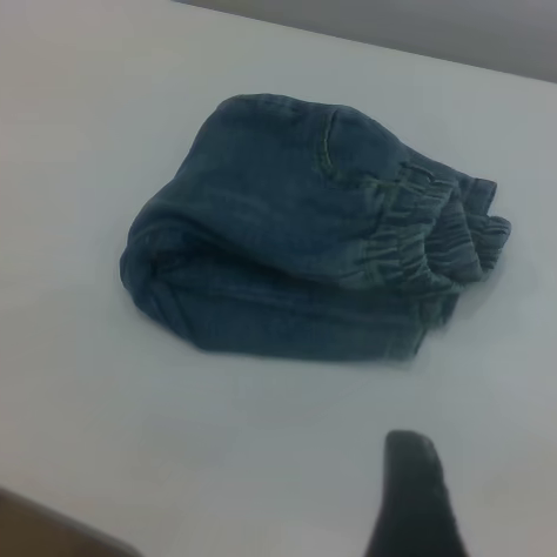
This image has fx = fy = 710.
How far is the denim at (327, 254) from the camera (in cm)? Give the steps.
True size: about 24.1 cm
Edge pixels: (175, 175), (448, 318)
Size in the image = sqrt((448 - 175)^2 + (318 - 175)^2) = 308 px
Depth = focal length * true size / size in the image = 710 * 24.1 / 308 = 55.6 cm
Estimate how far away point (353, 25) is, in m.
0.838
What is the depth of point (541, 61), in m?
0.783
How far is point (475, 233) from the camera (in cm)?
52.6
